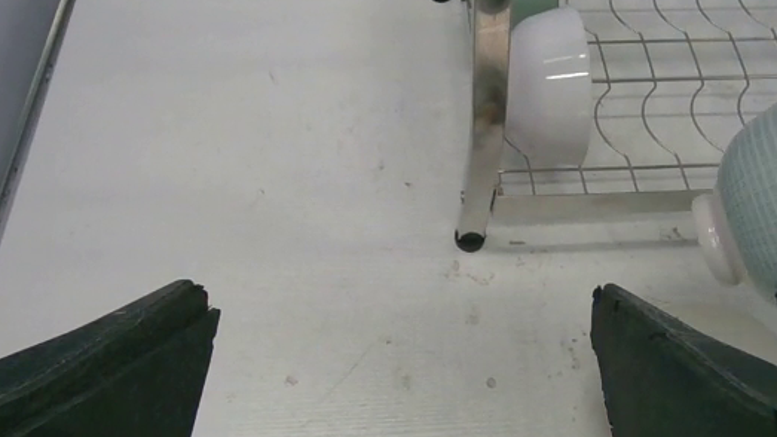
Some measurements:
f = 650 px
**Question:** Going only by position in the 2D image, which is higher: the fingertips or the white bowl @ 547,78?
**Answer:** The white bowl @ 547,78 is higher in the 2D image.

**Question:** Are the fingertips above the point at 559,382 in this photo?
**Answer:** Yes.

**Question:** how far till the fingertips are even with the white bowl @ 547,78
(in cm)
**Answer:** Still 24.6 centimeters.

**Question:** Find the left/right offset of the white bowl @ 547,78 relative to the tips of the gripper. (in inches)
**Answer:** 3.3 inches to the right or so.

